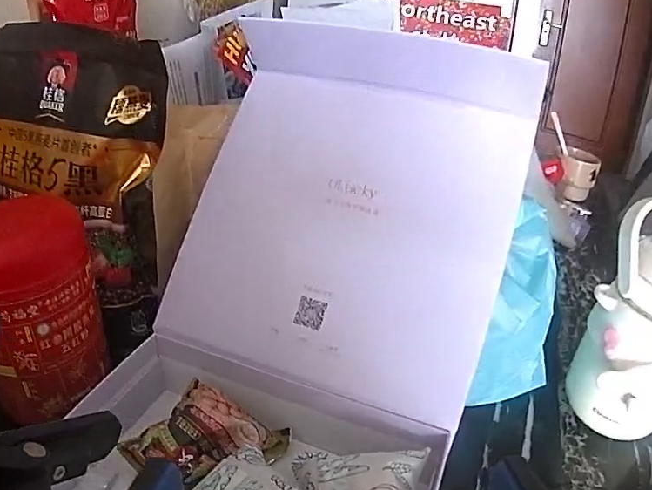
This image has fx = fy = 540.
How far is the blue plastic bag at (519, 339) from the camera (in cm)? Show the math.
Physical size ≈ 14.3 cm
Edges: (503, 399), (550, 231)
Apparent size = sqrt((550 - 503)^2 + (399 - 231)^2) = 174 px
Distance = focal length * physical size / apparent size = 540 * 14.3 / 174 = 44.4 cm
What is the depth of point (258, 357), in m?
0.355
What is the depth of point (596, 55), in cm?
315.8
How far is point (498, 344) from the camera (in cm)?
37.9
